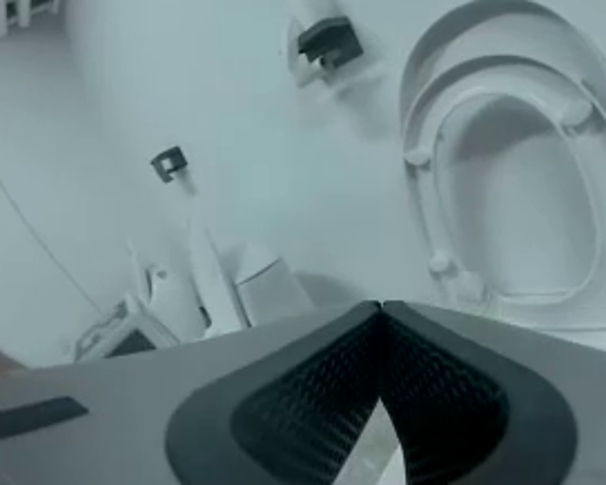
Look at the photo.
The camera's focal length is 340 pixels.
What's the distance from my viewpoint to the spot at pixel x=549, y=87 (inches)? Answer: ~11.5 inches
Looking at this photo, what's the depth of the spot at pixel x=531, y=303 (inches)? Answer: ~17.5 inches
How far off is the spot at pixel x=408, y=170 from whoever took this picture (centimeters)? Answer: ~50.4 centimeters
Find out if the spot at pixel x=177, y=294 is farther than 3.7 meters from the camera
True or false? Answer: False
